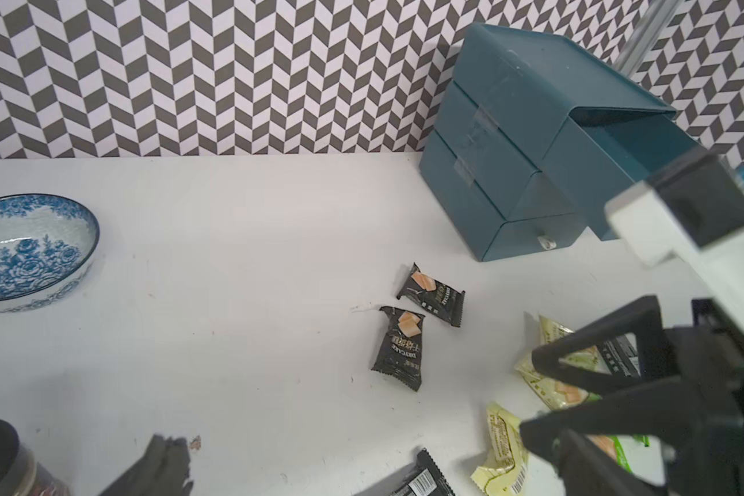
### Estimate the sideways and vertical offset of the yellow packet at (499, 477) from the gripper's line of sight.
13.5 centimeters to the right and 25.8 centimeters down.

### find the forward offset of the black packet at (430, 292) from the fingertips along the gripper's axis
That'd be 32.7 centimeters.

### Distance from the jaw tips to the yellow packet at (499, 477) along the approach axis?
Approx. 14.9 centimeters.

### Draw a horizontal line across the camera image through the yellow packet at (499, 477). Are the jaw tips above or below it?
The jaw tips appear above the yellow packet at (499, 477) in the camera image.

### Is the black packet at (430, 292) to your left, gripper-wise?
No.

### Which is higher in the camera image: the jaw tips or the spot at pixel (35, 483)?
In the camera image, the jaw tips appear higher than the spot at pixel (35, 483).

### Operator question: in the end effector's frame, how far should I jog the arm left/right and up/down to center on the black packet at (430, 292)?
You'd move 10.3 centimeters to the right and 20.2 centimeters down.

